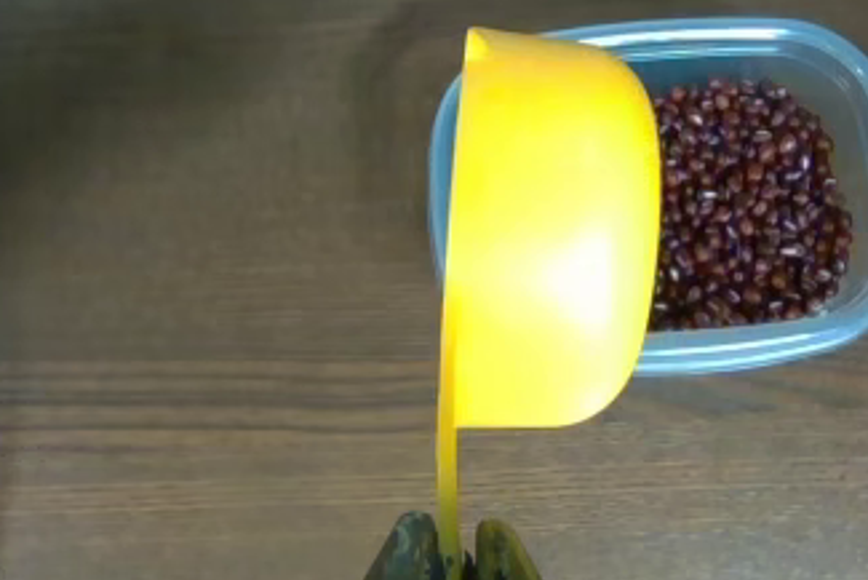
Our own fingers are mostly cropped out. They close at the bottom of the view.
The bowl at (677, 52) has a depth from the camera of 31.0 cm.
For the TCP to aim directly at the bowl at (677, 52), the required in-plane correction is 7.4 cm right and 0.4 cm up.
